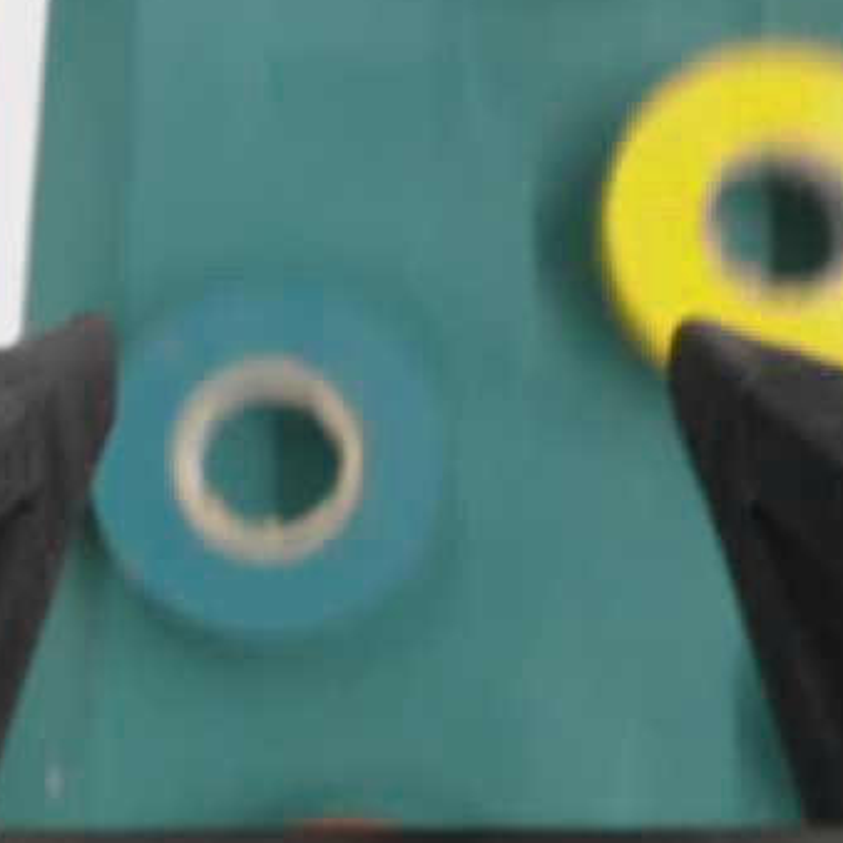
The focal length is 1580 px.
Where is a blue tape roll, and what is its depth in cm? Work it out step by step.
Location: (307, 336)
Endpoints: (235, 633), (313, 292)
Span in the image = √((313 − 235)² + (633 − 292)²) = 350 px
True span ≈ 7.3 cm
Depth = focal length × true span ÷ span in the image = 1580 × 7.3 ÷ 350 = 33.0 cm
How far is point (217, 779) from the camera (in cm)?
32.8
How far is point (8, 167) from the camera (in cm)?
30.5
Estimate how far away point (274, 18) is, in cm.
35.2
